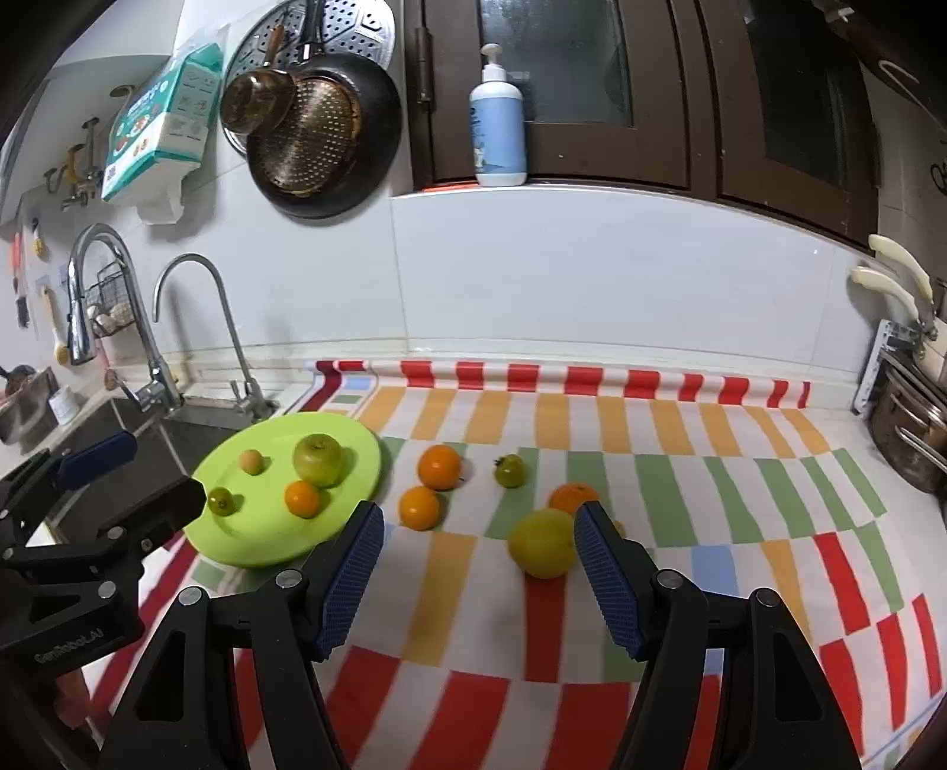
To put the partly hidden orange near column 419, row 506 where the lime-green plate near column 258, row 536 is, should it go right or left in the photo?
left
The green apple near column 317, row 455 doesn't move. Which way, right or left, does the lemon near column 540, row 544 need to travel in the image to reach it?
left
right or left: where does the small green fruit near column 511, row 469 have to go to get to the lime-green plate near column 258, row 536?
left
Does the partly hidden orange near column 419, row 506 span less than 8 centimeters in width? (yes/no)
yes
